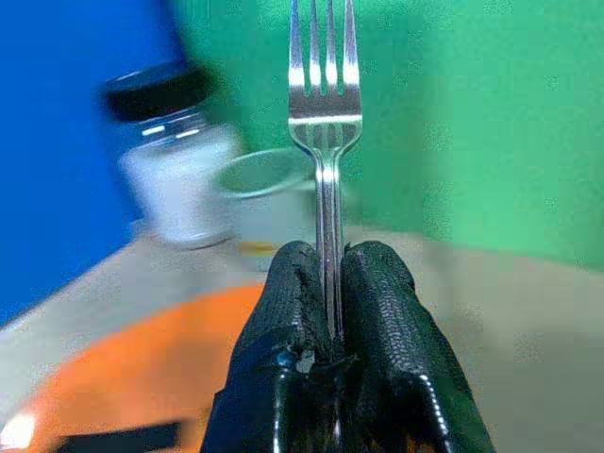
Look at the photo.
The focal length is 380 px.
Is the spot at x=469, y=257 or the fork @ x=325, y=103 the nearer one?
the fork @ x=325, y=103

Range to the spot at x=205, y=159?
roughly 35.0 cm

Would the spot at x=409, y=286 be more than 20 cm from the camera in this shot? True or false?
false

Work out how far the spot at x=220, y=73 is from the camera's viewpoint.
roughly 36.8 cm

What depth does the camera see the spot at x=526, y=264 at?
roughly 29.4 cm

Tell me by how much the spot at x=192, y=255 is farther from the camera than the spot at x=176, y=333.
roughly 10.3 cm

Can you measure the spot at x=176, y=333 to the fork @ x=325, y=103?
roughly 22.9 cm

